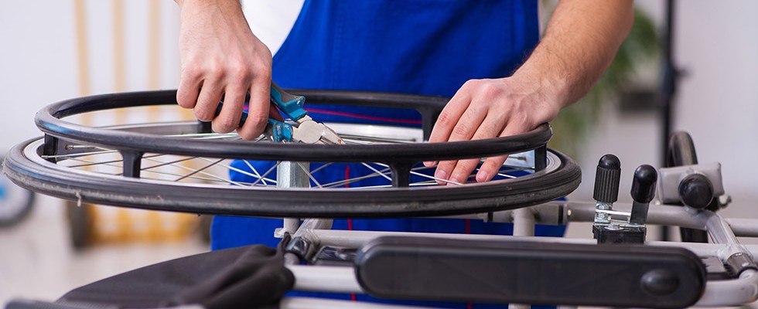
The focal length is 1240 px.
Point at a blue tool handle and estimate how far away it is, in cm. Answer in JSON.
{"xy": [272, 124], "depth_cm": 131.8}
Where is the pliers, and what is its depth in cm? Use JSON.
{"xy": [298, 117], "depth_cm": 133.5}
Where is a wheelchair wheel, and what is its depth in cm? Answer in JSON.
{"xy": [680, 159], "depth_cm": 161.5}
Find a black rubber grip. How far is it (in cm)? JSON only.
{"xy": [607, 179], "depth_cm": 125.5}
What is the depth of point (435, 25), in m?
1.656
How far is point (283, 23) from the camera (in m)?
1.660
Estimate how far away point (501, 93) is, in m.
1.349
